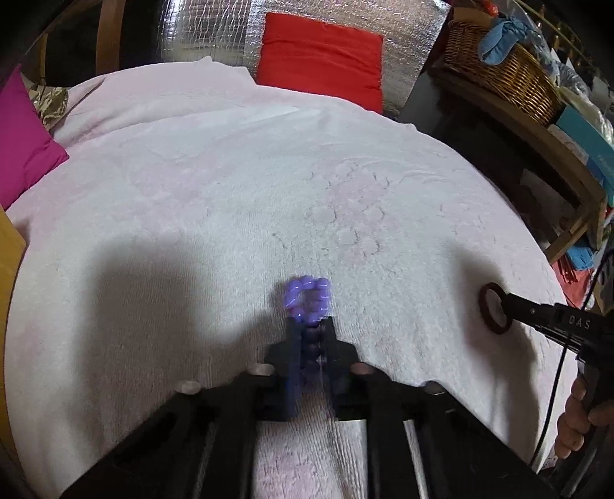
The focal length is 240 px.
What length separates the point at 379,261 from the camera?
17.4cm

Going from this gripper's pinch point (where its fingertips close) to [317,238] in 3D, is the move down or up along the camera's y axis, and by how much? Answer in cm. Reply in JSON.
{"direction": "up", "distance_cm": 5.3}

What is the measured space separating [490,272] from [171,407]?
0.299m

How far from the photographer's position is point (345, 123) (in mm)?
371

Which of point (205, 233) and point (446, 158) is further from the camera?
point (446, 158)

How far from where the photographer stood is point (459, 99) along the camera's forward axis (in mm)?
640

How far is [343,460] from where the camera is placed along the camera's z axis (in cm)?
8.9

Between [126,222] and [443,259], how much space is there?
0.276m

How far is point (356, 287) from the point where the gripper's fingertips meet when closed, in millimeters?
46

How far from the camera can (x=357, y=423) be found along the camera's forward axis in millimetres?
103

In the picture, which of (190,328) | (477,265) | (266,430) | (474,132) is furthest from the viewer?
(474,132)

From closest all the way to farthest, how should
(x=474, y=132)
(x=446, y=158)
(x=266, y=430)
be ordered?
(x=266, y=430), (x=446, y=158), (x=474, y=132)

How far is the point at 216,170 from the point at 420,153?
37.2cm

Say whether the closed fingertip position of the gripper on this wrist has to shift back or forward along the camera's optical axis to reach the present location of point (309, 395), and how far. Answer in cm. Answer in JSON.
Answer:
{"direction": "back", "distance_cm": 2.2}

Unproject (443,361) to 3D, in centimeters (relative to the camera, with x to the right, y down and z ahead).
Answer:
(9.5, 6.8, 13.4)

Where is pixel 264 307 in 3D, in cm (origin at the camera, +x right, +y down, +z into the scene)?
(-2.4, 2.5, 13.4)

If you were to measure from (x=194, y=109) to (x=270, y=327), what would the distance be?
1.225ft

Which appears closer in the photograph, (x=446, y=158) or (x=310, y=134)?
(x=310, y=134)

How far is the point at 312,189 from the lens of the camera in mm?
208

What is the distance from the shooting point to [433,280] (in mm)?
176

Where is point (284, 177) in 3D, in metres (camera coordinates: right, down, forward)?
(-0.020, -0.082, 0.212)

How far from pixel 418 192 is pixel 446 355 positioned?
0.653 feet

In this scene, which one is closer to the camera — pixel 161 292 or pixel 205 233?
pixel 161 292

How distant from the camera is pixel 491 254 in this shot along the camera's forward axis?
235 mm

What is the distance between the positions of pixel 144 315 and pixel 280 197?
0.455ft

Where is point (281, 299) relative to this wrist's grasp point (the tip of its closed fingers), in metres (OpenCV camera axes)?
(-0.015, -0.013, 0.009)

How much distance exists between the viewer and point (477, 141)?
734mm
